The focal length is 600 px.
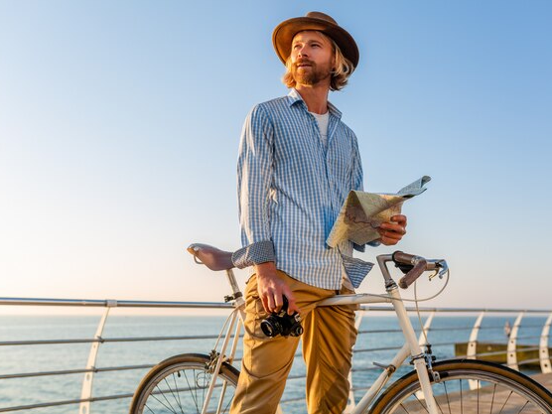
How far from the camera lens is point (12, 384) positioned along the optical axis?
177ft

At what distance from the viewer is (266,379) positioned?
1.75 meters

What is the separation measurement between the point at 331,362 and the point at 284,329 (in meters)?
0.31

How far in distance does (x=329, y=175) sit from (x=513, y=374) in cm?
78

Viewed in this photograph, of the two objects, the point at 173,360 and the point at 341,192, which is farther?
the point at 173,360

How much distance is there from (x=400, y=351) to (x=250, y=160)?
2.38ft

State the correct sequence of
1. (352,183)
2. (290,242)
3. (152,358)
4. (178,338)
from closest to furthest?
1. (290,242)
2. (352,183)
3. (178,338)
4. (152,358)

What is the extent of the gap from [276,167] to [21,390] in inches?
2099

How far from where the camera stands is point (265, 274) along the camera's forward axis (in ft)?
5.48

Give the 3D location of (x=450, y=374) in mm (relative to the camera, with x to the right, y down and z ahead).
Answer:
(494, 476, 1686)

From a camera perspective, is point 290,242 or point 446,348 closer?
point 290,242

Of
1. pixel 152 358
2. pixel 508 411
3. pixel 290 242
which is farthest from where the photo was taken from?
pixel 152 358

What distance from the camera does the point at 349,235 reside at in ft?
5.96

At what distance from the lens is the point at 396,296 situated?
1769 millimetres

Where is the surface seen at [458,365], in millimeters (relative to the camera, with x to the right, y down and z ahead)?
(514, 448, 1676)

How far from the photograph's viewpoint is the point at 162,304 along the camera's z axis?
126 inches

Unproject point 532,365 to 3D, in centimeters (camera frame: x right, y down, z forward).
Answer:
(1640, 1015, 3791)

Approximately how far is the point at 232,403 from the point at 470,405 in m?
3.16

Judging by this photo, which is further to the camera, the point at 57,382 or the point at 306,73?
the point at 57,382

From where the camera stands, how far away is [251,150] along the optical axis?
1.80 metres

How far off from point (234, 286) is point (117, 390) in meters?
40.8

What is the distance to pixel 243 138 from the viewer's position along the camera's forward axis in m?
1.85

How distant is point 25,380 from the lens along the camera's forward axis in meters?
55.9
